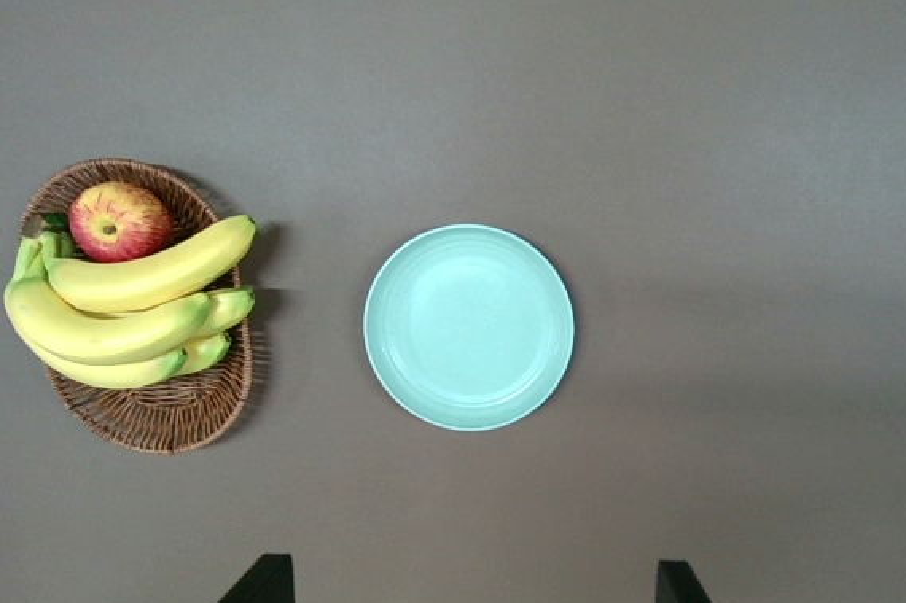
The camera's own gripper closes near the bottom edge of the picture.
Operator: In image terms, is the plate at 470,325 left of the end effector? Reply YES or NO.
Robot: YES
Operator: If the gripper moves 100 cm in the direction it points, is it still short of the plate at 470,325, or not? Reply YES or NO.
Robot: NO
